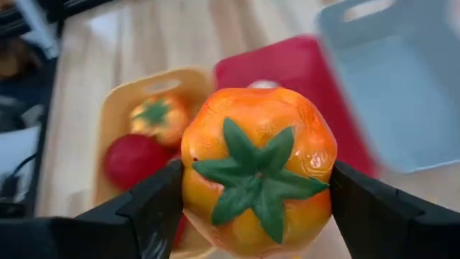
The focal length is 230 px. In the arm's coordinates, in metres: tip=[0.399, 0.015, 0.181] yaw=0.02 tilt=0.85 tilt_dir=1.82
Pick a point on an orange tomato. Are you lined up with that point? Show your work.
Orange tomato: at (256, 169)
Going straight down, the gripper lands at: (255, 171)
Gap right in the image ≈ 0.004 m
Gap up in the image ≈ -0.007 m
Image right, in the arm's axes = (cos(yaw), sin(yaw)) = (cos(0.02), sin(0.02)) = (1.000, 0.020)
Image up, in the arm's axes = (-sin(yaw), cos(yaw)) = (-0.020, 1.000)
Move = gap right × image right + gap up × image up = 0.004 × (1.000, 0.020) + (-0.007) × (-0.020, 1.000) = (0.004, -0.007) m
Goal = tip + move = (0.399, 0.015) + (0.004, -0.007) = (0.403, 0.008) m
Distance to move = √(0.004² + (-0.007)²) = 0.008 m
Lined up (within 0.02 m)? 0.008 < 0.02, so yes
